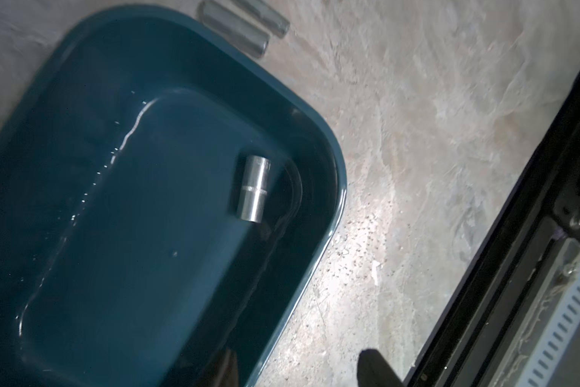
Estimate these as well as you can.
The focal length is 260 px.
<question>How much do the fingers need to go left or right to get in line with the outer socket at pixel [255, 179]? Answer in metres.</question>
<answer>Roughly 0.033m to the left.</answer>
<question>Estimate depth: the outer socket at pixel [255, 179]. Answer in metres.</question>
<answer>0.199m.</answer>
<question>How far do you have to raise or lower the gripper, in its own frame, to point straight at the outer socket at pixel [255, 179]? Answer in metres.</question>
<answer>Jog 0.023m up.</answer>
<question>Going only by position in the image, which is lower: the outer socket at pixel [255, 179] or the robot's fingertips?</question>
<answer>The robot's fingertips are lower in the image.</answer>
